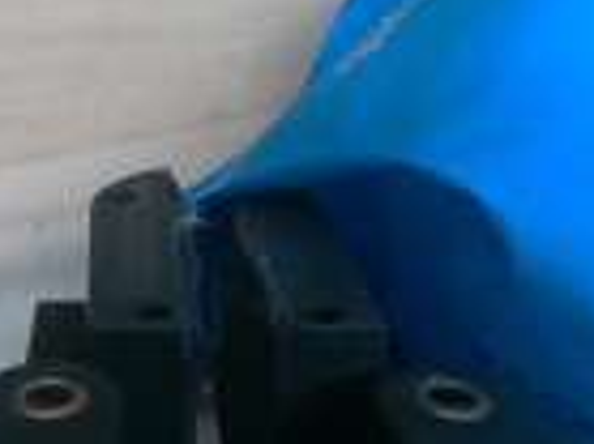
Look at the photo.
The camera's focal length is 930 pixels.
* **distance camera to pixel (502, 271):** 8.6cm
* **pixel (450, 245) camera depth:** 8.9cm
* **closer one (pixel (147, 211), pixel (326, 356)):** pixel (326, 356)
